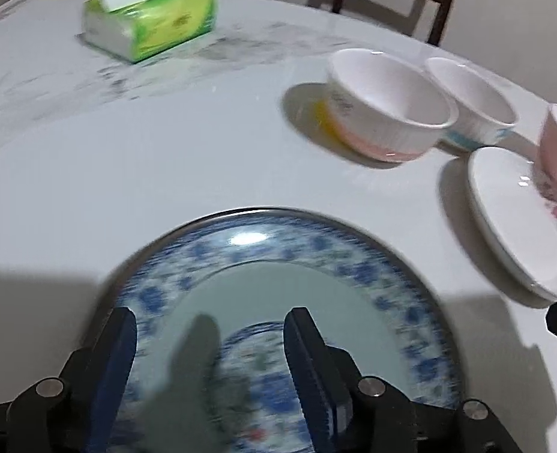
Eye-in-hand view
(1) I want to know how far the point at column 154, row 285 is from the camera.
Solution: Approx. 17.8cm
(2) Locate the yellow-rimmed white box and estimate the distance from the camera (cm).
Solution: No yellow-rimmed white box in this image
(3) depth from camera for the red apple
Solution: Not found
(4) Compute the norm of the vector from the point at column 490, row 130 to the green tissue pack at column 152, row 18.
Solution: Approx. 34.9cm
